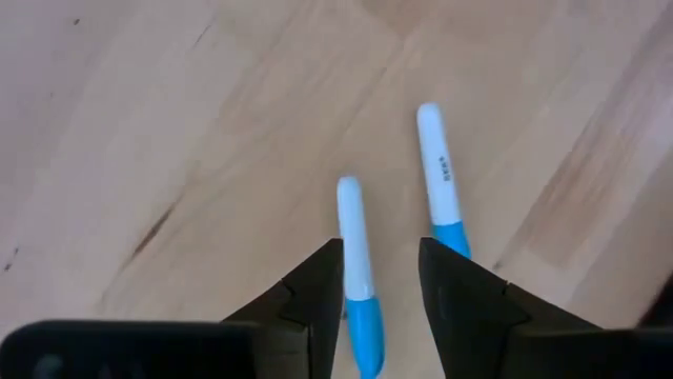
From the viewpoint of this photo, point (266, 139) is 5.5 inches away.
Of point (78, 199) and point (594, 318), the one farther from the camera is point (594, 318).
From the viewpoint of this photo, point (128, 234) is 5.3 inches away.
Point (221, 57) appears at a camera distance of 5.2 inches.
